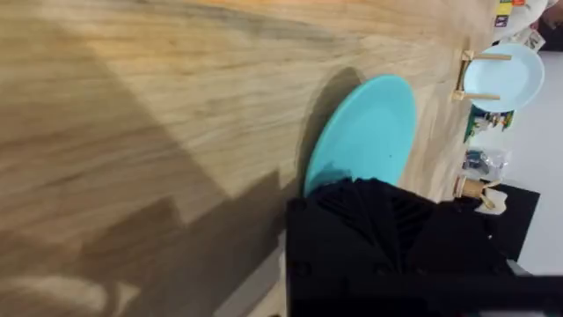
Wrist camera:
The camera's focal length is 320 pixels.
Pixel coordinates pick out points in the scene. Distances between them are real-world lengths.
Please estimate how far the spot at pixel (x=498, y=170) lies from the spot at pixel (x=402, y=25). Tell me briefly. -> Roughly 2644 mm in a straight line.
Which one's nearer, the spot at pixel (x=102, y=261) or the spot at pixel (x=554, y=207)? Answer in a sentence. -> The spot at pixel (x=102, y=261) is in front.
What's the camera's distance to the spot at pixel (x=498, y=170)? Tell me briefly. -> Somewhere near 2403 mm.
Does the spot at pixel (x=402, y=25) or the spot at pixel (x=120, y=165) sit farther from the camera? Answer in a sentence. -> The spot at pixel (x=402, y=25) is farther.
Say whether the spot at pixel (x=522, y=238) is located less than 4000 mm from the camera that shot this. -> Yes.
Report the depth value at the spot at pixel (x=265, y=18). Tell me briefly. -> Close to 127 mm.
